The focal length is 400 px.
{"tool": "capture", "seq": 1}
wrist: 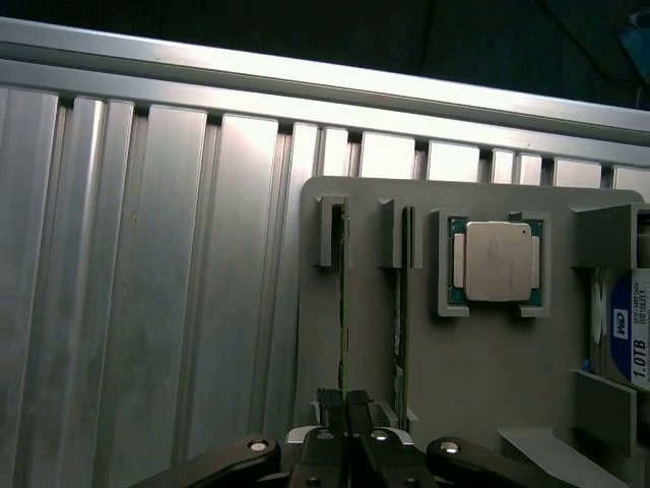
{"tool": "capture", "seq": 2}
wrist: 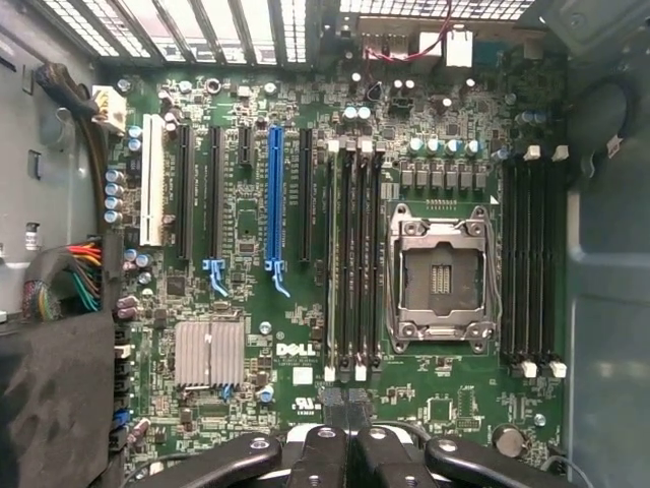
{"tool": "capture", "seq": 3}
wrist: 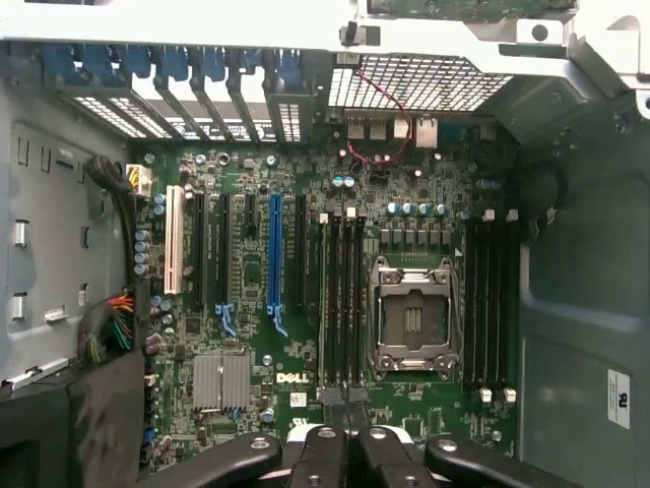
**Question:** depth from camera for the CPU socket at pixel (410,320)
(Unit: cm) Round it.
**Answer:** Its depth is about 34 cm.

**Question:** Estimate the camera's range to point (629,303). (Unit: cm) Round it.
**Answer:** I'd estimate 23 cm.

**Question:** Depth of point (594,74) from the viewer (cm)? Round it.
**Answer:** Looks like 21 cm.

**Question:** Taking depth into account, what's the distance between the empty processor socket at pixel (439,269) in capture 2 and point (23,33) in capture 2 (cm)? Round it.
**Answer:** Roughly 28 cm.

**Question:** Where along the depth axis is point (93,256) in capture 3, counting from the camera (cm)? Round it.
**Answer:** 28 cm.

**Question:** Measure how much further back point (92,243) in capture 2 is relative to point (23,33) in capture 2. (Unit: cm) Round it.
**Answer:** Looks like 4 cm.

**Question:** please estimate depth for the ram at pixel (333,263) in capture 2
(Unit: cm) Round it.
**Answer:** Roughly 27 cm from the viewpoint.

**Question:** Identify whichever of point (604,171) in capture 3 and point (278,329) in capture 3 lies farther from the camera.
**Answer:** Point (278,329) in capture 3 is farther.

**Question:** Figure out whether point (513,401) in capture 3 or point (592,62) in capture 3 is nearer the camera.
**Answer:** That would be point (592,62) in capture 3.

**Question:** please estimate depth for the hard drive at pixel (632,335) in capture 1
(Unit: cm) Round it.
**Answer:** The camera is 20 cm from the hard drive at pixel (632,335) in capture 1.

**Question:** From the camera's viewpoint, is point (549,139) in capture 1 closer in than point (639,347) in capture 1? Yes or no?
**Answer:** no

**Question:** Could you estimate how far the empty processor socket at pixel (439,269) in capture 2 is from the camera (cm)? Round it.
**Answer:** Roughly 28 cm from the viewpoint.

